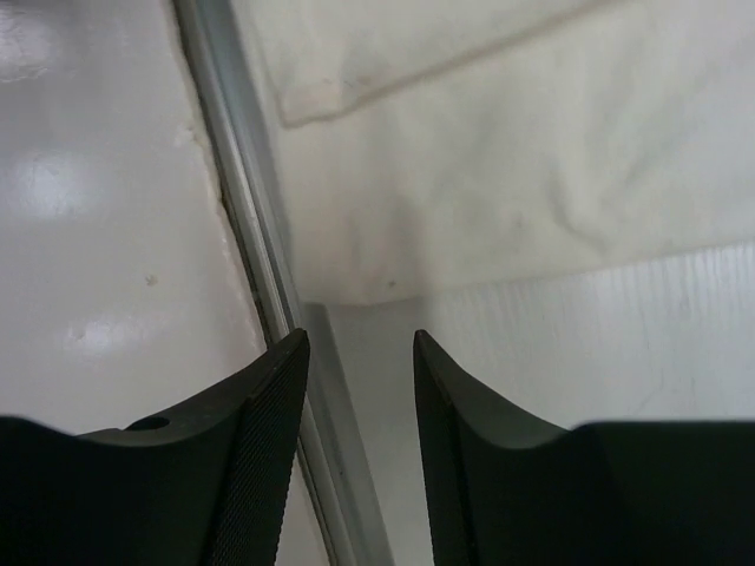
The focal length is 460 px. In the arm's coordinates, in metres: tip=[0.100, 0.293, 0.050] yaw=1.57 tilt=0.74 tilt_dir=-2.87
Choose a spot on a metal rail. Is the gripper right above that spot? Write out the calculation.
Metal rail: at (254, 261)
Where the gripper would land: (385, 314)
Offset right in the picture: about -0.057 m
Offset up in the picture: about 0.019 m
Picture right, in the arm's axes = (cos(yaw), sin(yaw)) = (cos(1.57), sin(1.57)) = (0.001, 1.000)
Picture up, in the arm's axes = (-sin(yaw), cos(yaw)) = (-1.000, 0.001)
Move = offset right * picture right + offset up * picture up = -0.057 * (0.001, 1.000) + 0.019 * (-1.000, 0.001) = (-0.019, -0.057) m
New position = tip + move = (0.100, 0.293) + (-0.019, -0.057) = (0.081, 0.236) m
Distance to move = sqrt((-0.019)^2 + (-0.057)^2) = 0.060 m
Lined up (within 0.02 m)? 0.060 >= 0.02, so no
